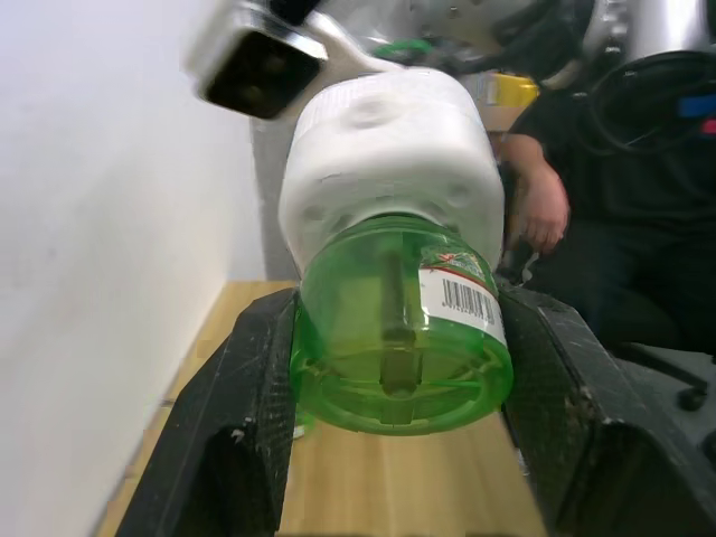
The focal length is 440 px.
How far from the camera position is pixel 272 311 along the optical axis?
8.1 cm

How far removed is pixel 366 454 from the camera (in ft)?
1.106

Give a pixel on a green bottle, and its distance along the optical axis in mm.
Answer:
(397, 337), 69 mm

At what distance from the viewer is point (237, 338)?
0.073 metres

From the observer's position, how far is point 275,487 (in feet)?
0.218

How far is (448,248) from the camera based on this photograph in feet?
0.272

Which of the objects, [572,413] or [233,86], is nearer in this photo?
[572,413]

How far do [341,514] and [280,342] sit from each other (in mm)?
271

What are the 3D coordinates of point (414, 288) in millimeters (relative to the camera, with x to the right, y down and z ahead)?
(9, 3, 75)

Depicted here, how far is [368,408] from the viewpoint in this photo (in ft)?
0.279

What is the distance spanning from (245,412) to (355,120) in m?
0.069

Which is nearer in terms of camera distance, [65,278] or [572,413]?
[572,413]

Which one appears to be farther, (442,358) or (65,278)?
(65,278)

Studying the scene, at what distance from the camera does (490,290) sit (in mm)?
83

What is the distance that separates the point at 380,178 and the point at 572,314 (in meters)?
0.045

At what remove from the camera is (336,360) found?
0.239 feet

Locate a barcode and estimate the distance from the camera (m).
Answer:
[470, 295], 0.077 m

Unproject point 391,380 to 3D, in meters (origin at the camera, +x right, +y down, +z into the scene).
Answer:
(0.005, 0.020, 0.077)

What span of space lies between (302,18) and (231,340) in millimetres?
115
